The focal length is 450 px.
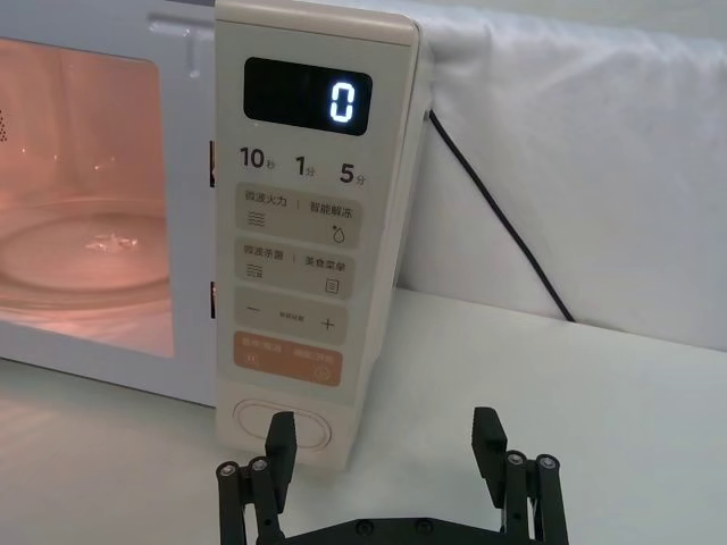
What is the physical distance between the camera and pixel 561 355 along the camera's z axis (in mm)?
444

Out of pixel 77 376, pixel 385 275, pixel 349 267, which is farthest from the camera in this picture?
pixel 77 376

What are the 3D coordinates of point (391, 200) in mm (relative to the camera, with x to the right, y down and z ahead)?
(13, -34, 204)

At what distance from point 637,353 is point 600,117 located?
0.24 meters

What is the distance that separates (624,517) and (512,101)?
0.35 m

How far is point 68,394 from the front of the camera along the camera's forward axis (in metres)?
0.31

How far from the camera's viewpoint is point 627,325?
49.0 cm

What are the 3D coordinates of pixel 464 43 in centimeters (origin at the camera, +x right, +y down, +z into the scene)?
(9.4, -21.4, 40.9)

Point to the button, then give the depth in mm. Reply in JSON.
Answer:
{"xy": [309, 432], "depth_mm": 270}

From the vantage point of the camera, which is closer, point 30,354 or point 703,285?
point 30,354

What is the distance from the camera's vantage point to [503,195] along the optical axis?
46.0 cm

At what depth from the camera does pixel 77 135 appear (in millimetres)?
474

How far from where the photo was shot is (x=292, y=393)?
0.26 metres

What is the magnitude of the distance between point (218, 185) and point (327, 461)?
0.18m

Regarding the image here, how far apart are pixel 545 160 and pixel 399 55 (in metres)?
0.31

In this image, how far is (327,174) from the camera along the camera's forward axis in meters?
0.20

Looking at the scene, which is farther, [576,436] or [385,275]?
[576,436]

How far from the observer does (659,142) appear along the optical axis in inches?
15.95
